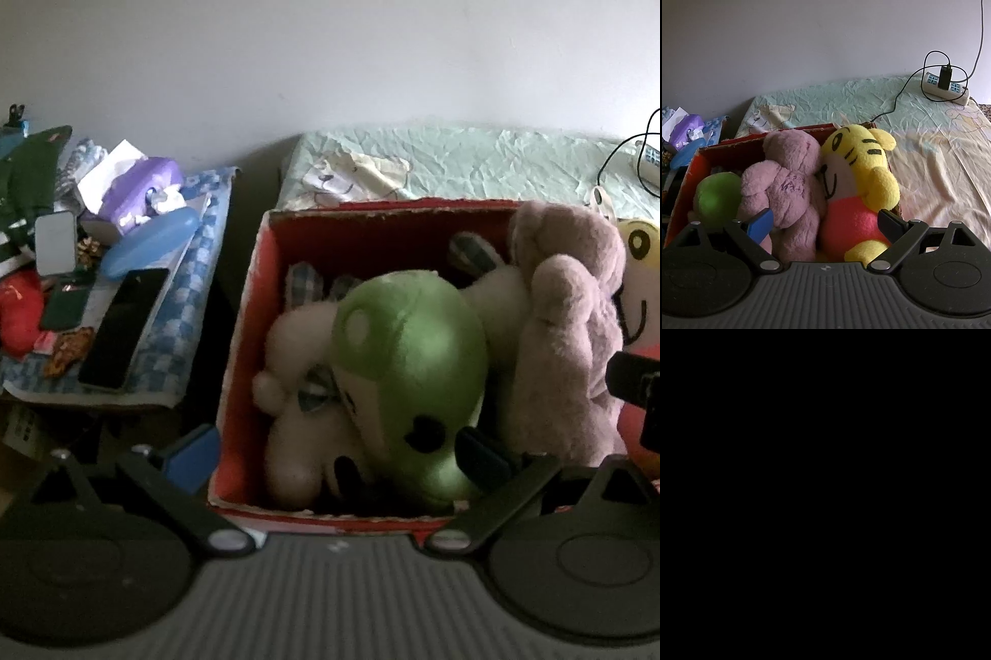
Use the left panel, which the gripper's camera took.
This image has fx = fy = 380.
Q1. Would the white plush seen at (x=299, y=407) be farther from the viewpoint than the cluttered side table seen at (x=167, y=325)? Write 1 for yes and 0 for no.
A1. 0

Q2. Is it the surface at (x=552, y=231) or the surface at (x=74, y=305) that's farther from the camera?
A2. The surface at (x=74, y=305)

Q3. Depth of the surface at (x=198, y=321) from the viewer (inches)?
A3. About 15.7 inches

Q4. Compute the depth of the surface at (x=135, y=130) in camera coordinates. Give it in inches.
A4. About 22.2 inches

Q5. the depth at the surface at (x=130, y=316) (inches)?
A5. About 15.4 inches

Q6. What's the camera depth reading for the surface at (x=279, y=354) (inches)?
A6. About 8.0 inches

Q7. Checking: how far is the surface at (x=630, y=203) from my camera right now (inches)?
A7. About 15.8 inches

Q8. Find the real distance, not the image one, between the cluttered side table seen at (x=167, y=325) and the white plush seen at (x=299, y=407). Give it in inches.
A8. About 9.7 inches

